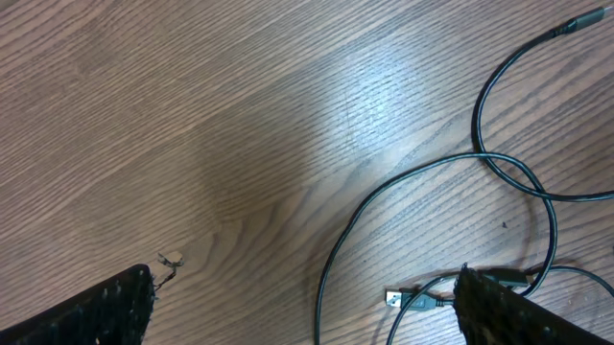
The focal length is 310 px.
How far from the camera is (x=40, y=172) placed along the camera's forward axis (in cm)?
28.2

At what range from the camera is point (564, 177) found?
249 millimetres

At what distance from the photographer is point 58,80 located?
271 millimetres

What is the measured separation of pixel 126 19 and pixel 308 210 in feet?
0.733

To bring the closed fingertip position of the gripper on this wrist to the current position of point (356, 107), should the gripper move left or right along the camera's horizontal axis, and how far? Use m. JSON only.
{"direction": "right", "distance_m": 0.040}

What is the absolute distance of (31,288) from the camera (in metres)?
0.295

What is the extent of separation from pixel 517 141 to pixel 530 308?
0.732ft

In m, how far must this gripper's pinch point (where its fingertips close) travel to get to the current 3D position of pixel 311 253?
0.179

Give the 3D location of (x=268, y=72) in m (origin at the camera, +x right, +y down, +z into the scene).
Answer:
(-0.033, -0.083, 0.257)

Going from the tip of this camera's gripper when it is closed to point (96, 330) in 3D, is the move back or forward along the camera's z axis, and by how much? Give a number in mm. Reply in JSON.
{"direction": "back", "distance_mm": 24}

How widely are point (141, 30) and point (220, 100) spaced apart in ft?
0.293

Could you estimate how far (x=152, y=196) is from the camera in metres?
0.276

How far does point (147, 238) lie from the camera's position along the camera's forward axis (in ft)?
0.921

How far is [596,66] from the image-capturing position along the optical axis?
238mm

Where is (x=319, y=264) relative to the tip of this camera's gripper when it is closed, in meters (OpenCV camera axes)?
(0.011, 0.045, 0.176)

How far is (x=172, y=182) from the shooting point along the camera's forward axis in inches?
10.76

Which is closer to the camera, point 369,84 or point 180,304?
point 369,84

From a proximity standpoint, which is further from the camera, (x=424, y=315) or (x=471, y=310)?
(x=424, y=315)

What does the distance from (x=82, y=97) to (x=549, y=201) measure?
402 mm

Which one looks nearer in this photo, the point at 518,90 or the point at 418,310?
the point at 518,90

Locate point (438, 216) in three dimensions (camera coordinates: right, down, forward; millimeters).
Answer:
(109, 36, 259)

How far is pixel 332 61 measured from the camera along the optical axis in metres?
0.252

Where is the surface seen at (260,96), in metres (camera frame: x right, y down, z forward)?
(-0.040, -0.064, 0.259)

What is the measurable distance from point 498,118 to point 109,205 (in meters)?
0.341

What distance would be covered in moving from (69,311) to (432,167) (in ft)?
0.804
